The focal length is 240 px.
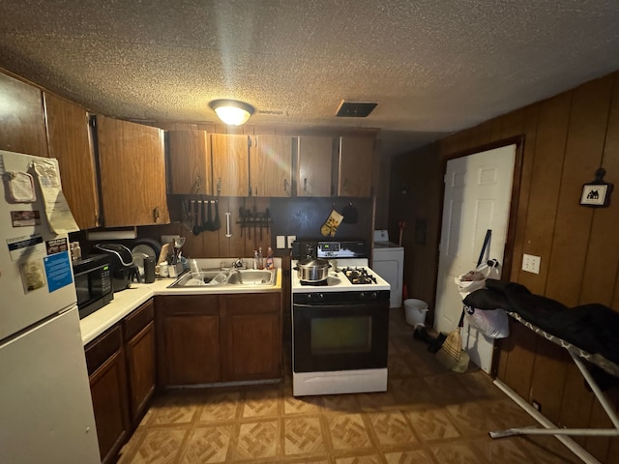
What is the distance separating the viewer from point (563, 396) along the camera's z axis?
1.60 meters

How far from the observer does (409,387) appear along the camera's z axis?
2051mm

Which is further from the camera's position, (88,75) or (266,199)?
(266,199)

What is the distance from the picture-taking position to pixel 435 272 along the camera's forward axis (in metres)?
2.89

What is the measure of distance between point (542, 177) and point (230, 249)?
265cm

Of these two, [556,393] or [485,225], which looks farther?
[485,225]

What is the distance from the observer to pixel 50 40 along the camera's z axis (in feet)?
3.64

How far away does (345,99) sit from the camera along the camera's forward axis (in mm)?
1708

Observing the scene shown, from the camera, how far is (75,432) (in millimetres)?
1063

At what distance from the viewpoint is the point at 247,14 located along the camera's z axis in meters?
0.94

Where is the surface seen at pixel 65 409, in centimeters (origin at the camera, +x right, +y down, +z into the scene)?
(-104, 75, 102)

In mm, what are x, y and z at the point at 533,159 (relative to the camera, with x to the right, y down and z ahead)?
(1668, -544, 1786)

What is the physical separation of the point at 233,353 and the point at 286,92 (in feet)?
6.66

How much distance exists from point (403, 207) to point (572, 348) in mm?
2666

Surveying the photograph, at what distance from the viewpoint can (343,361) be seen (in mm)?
1917

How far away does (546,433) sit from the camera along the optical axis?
1.46m

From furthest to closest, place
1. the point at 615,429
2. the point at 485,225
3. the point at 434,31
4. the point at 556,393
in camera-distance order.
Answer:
1. the point at 485,225
2. the point at 556,393
3. the point at 615,429
4. the point at 434,31

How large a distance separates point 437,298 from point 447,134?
1.90 m

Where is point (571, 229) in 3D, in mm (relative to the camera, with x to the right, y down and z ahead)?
(1688, -16, 1547)

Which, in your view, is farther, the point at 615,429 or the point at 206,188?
the point at 206,188

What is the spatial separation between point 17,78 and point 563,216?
3.12m

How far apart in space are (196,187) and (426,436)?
259cm

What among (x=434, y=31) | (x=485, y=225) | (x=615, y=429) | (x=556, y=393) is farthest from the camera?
(x=485, y=225)
